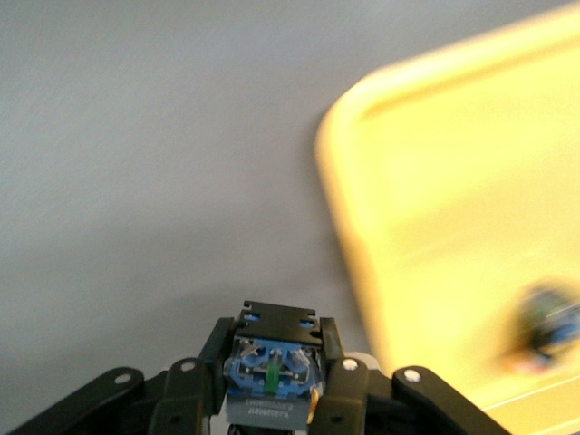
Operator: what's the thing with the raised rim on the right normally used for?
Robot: It's normally used for holding or carrying small items.
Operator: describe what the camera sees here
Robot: A black gripper holds a small blue and black component marked SIEMENS over a grey surface, next to a yellow tray with a blurry dark and blue object in it.
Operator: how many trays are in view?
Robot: There is one tray in view.
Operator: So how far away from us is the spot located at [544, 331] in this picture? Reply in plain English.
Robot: 267 mm or so.
